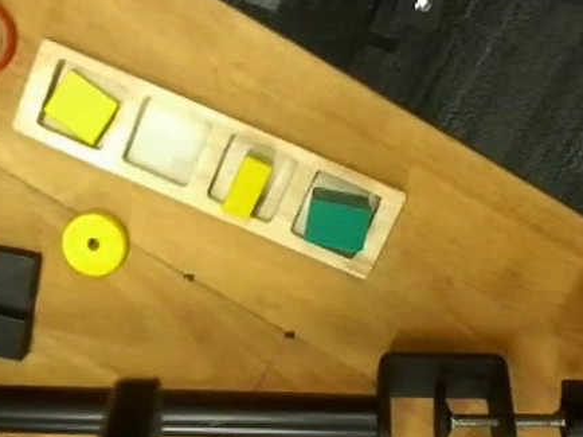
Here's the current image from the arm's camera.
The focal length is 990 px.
<question>Please check if the wooden tray at column 208, row 159's width goes beyond 20 millimeters.</question>
<answer>yes</answer>
<question>How long is the wooden tray at column 208, row 159?</question>
<answer>215 millimeters</answer>
<question>Looking at this photo, what's the depth of the wooden tray at column 208, row 159?</question>
<answer>541 millimeters</answer>
